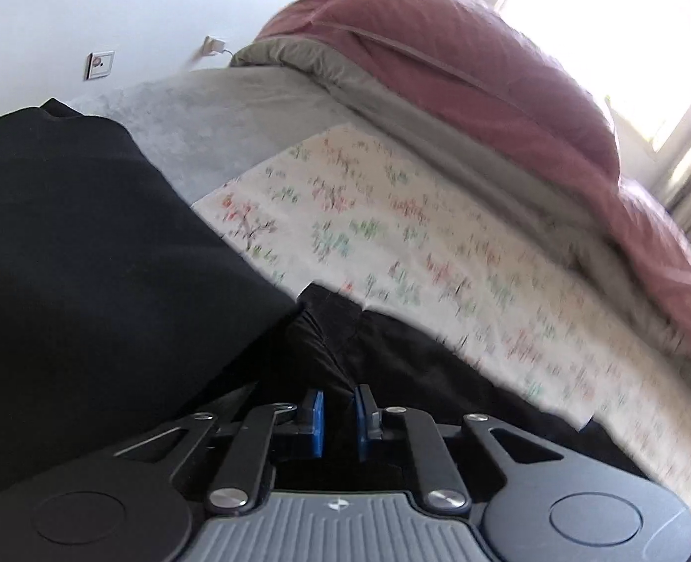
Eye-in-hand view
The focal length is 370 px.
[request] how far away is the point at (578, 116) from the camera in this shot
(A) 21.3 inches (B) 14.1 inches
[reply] (A)
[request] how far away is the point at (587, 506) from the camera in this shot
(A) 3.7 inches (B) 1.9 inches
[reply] (B)
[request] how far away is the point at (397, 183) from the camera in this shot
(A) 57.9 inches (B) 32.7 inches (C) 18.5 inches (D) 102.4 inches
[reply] (C)
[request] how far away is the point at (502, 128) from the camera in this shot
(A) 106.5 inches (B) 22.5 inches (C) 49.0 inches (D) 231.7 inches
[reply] (B)
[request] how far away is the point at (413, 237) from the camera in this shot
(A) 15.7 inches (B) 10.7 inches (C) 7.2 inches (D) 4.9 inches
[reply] (A)
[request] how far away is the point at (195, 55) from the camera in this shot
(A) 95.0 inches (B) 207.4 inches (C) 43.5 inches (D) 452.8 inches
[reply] (C)
